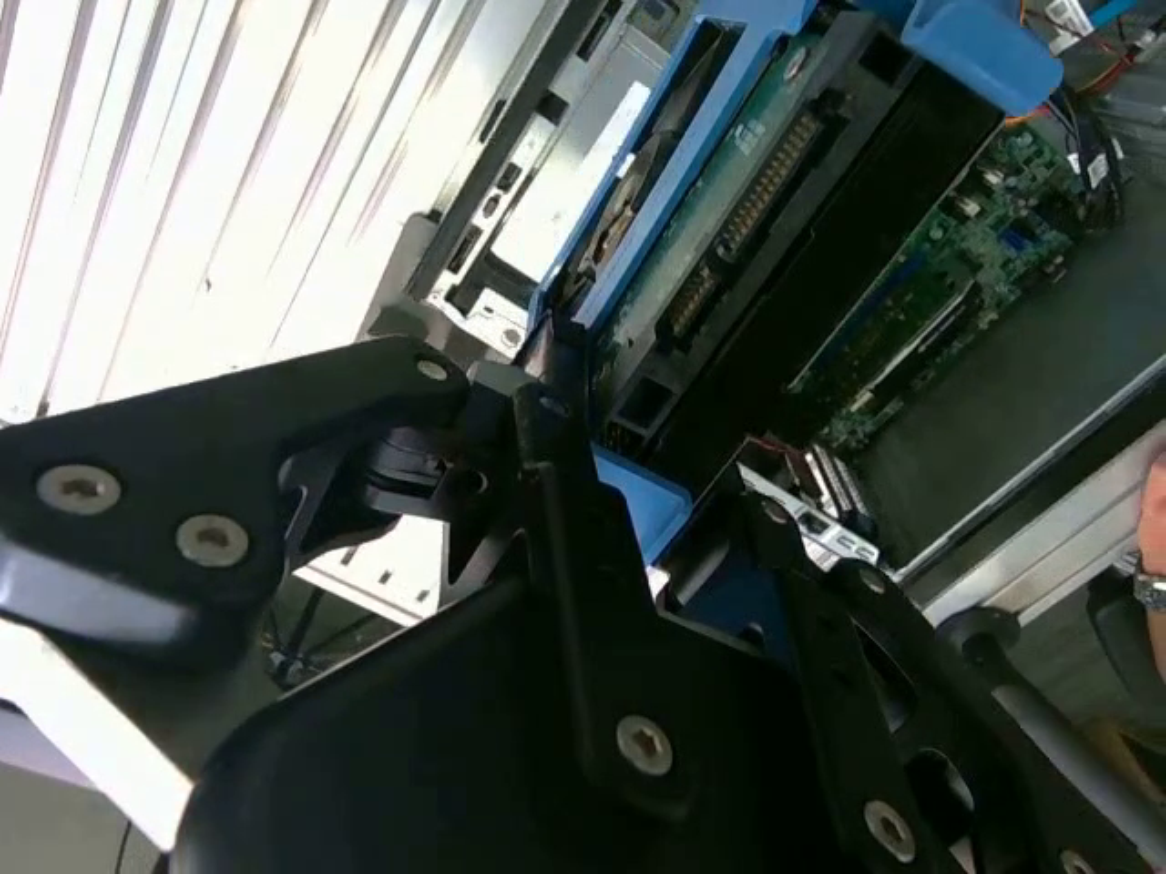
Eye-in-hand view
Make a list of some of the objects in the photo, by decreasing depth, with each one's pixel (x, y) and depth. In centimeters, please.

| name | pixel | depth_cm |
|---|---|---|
| green circuit board | [1002, 230] | 47.6 |
| green circuit board | [764, 144] | 11.9 |

